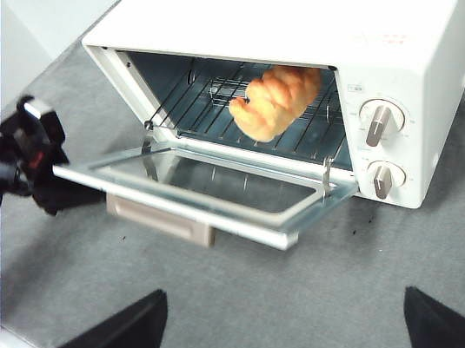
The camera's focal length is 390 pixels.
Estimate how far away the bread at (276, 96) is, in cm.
37.6
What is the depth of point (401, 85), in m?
0.285
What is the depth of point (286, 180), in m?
0.490
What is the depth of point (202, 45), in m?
0.350
